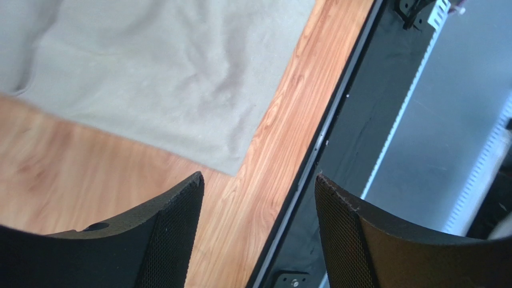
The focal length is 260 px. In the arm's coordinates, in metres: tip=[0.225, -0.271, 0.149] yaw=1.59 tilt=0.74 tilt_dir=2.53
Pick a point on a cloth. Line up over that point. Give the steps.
Cloth: at (159, 70)
Where the gripper would land: (193, 127)
Offset right in the picture ~ -0.029 m
Offset up in the picture ~ 0.059 m
Picture right, in the arm's axes = (cos(yaw), sin(yaw)) = (cos(1.59), sin(1.59)) = (-0.019, 1.000)
Picture up, in the arm's axes = (-sin(yaw), cos(yaw)) = (-1.000, -0.019)
Move = offset right * picture right + offset up * picture up = -0.029 * (-0.019, 1.000) + 0.059 * (-1.000, -0.019) = (-0.058, -0.030) m
New position = tip + move = (0.225, -0.271) + (-0.058, -0.030) = (0.167, -0.301) m
Distance to move = sqrt((-0.058)**2 + (-0.030)**2) = 0.065 m
Lined up to begin with (within 0.02 m)? 0.065 >= 0.02, so no
